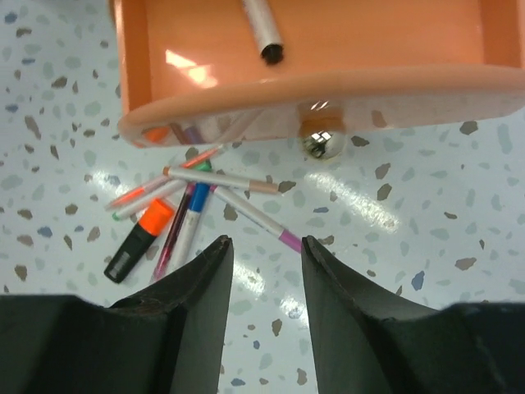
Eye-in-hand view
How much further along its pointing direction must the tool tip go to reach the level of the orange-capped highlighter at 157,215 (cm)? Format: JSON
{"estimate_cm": 13.1}

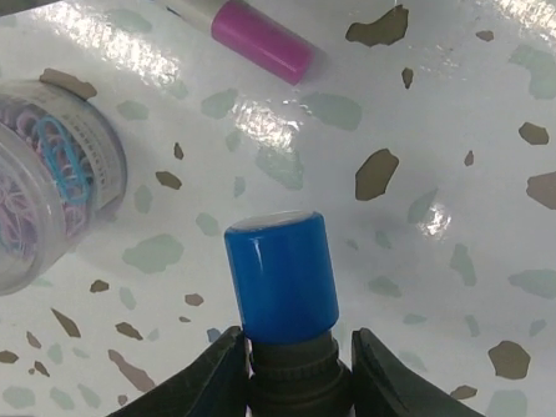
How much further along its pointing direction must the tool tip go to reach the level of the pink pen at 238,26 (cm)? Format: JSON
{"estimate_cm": 7.2}

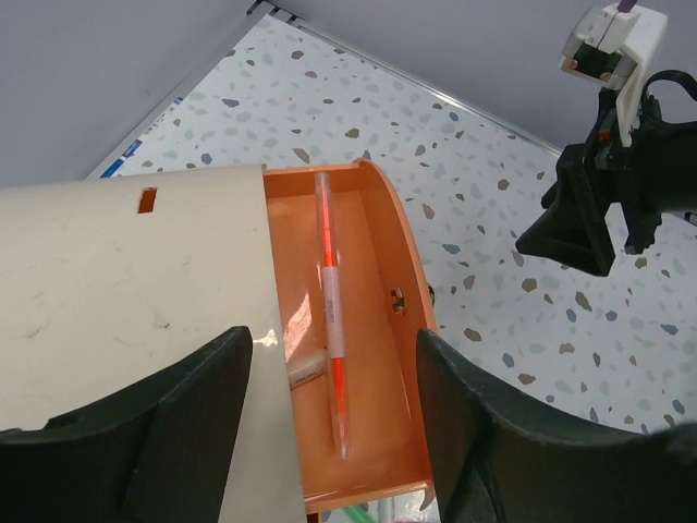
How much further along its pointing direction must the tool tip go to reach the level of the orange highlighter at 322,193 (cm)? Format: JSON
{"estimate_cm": 13.1}

